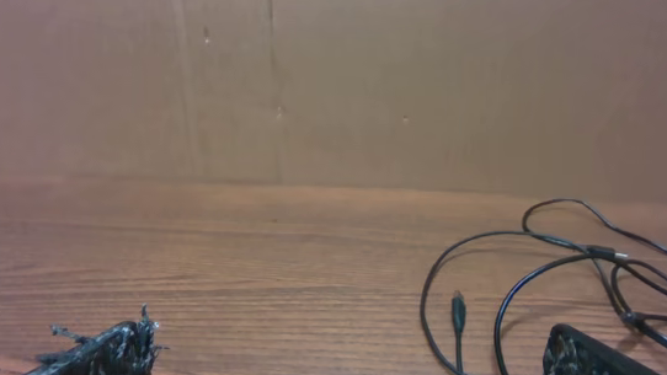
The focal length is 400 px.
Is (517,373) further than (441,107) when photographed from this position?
No

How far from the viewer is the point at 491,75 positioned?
1.793 ft

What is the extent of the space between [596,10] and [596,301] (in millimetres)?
370

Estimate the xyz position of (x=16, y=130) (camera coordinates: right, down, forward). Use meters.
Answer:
(-0.532, -0.095, 0.693)

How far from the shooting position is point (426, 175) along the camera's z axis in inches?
24.25

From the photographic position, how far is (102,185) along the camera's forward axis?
665 millimetres

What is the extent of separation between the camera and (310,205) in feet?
1.908

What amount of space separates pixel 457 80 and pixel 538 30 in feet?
0.391

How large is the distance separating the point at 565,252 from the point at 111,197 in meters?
0.638

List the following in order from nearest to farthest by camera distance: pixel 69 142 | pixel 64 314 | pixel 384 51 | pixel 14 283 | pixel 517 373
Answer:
pixel 517 373 → pixel 64 314 → pixel 14 283 → pixel 384 51 → pixel 69 142

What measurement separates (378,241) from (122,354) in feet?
1.365

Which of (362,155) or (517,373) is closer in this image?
(517,373)

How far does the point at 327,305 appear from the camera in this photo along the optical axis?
381 mm

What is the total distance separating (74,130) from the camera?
67.7 centimetres

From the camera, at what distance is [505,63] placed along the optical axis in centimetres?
53.8

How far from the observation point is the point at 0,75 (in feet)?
2.163

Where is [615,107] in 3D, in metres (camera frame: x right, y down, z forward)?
(0.394, -0.112, 0.536)
